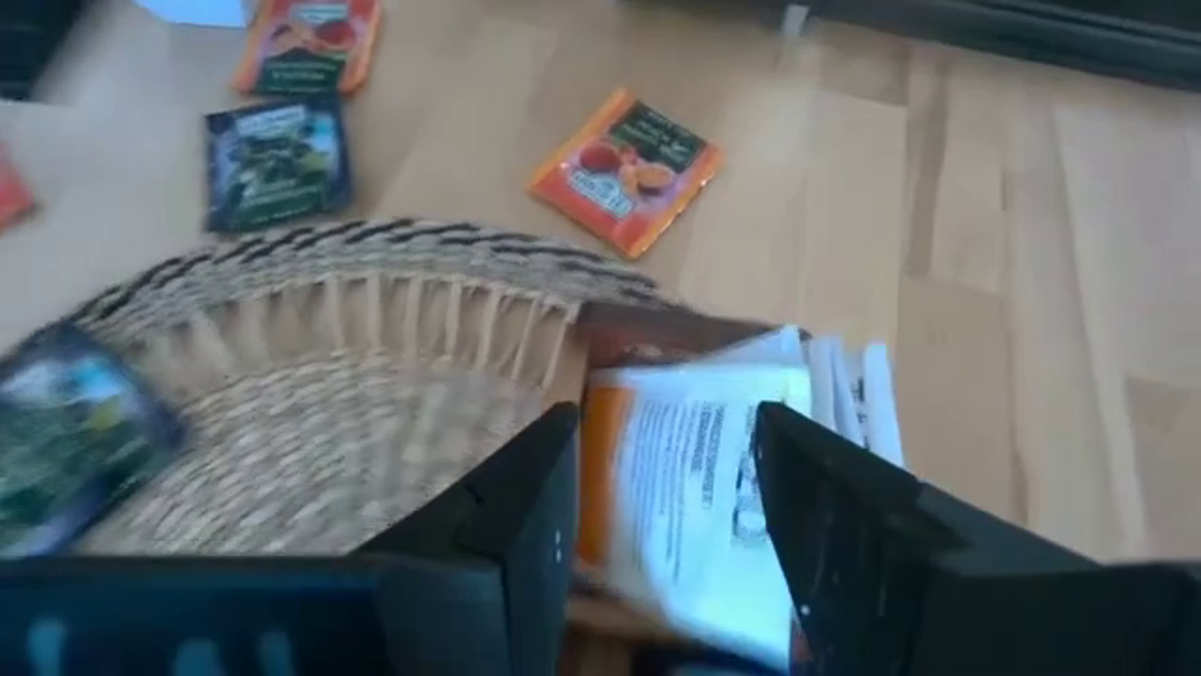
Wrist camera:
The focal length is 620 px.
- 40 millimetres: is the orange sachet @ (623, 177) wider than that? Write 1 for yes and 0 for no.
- 1
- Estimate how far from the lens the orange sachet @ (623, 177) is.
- 282 millimetres
